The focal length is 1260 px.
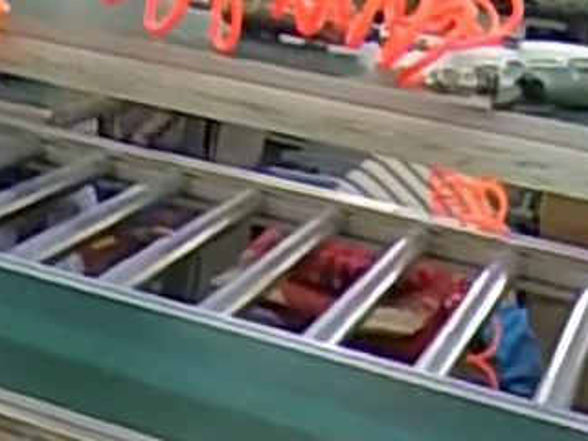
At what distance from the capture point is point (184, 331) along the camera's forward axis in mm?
1490

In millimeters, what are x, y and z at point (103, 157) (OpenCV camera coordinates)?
(-318, -106, 2095)

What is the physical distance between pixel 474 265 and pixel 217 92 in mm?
1027

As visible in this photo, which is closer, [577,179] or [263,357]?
[577,179]

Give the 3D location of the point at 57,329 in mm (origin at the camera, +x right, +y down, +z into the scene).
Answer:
(-288, 133, 1521)

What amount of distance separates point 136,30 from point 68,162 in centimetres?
106.2

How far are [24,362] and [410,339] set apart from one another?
89.6 centimetres

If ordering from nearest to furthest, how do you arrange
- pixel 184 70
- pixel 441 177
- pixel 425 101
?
pixel 425 101, pixel 184 70, pixel 441 177

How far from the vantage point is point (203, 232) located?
7.500 ft

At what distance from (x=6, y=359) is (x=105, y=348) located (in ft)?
0.39

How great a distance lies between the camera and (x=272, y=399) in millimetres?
1361

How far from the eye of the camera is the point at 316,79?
1.08 meters

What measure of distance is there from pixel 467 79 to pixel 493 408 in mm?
526

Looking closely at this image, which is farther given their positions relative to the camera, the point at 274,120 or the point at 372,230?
the point at 372,230

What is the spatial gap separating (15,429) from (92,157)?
929 millimetres

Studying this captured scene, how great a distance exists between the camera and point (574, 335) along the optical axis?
1799mm

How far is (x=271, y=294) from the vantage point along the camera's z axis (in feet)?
7.03

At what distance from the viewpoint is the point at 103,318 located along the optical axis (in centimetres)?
154.7

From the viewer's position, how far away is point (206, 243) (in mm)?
2257

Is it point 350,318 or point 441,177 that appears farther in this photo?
point 441,177

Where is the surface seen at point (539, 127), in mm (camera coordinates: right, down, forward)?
(194, -73, 1021)

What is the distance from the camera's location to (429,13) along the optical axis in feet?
3.71

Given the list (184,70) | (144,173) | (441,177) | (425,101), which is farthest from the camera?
(441,177)
